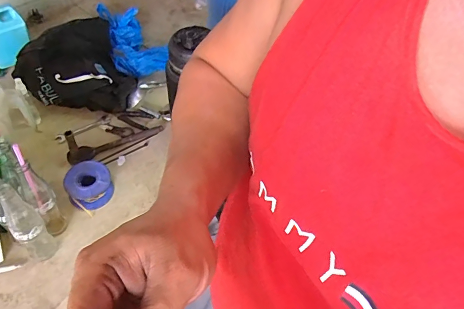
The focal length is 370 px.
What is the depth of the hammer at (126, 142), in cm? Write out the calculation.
Opposite edges: (64, 134), (163, 129)
Real span parallel to the image plane: about 23.9 cm
Span in pixels = sqrt((163 - 64)^2 + (134 - 129)^2) = 99 px
Distance = focal length * real span / span in pixels = 370 * 23.9 / 99 = 89.3 cm
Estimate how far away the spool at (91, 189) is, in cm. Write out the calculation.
Opposite edges: (63, 186), (114, 186)
Real span parallel to the image plane: about 11.3 cm
Span in pixels = 114 - 63 = 51 px
Distance = focal length * real span / span in pixels = 370 * 11.3 / 51 = 82.0 cm
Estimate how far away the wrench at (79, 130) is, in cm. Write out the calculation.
Opposite edges: (55, 140), (110, 118)
Real span parallel to the image plane: about 15.3 cm
Span in pixels = sqrt((110 - 55)^2 + (140 - 118)^2) = 59 px
Distance = focal length * real span / span in pixels = 370 * 15.3 / 59 = 95.9 cm
